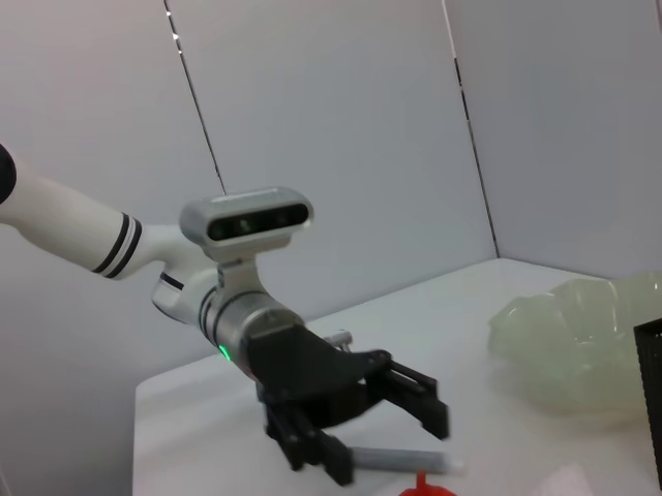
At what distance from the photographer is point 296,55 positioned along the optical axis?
904 millimetres

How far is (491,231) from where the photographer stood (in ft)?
3.357

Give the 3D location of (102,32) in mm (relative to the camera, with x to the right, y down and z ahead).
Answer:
(-309, -285, 832)

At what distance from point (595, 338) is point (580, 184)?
25.3 cm

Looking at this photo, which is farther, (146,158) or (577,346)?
(146,158)

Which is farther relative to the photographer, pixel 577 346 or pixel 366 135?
pixel 366 135

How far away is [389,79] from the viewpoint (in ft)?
3.103

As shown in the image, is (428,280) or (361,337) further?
(428,280)

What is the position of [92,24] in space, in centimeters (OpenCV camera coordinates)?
(-32.1, -29.5, 82.8)

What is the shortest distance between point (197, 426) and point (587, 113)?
0.566 m

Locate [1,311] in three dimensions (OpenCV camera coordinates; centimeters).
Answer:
(-44.6, 8.3, 83.9)

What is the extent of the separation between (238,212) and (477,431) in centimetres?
27.0

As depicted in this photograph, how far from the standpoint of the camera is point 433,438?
1.728 ft

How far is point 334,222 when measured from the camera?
955mm

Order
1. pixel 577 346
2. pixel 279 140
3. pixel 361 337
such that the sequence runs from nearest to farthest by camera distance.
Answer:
pixel 577 346 → pixel 361 337 → pixel 279 140

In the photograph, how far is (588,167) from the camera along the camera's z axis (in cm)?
76.3

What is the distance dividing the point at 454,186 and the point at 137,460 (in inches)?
24.24

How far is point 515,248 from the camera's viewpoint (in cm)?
97.7

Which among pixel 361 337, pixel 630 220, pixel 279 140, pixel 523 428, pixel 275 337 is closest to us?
pixel 275 337

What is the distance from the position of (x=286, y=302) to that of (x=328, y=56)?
0.370 m

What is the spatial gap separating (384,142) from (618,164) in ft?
1.159

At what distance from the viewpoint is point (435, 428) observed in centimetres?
40.8

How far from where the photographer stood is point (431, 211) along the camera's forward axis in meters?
0.994
